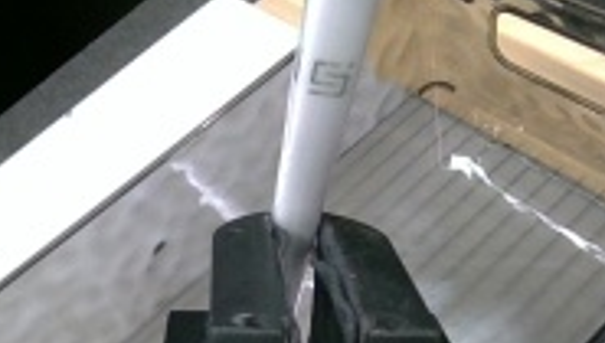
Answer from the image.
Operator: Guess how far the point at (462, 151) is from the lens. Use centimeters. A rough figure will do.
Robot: 33 centimeters.
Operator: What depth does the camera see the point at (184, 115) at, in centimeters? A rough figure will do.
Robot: 38 centimeters.
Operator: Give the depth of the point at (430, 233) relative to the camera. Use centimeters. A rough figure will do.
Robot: 31 centimeters.
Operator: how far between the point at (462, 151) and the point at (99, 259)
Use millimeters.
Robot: 167 millimeters.
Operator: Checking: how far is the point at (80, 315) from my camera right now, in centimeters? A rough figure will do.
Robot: 27 centimeters.
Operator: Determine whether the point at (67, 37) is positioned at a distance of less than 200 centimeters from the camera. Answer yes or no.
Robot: Yes.
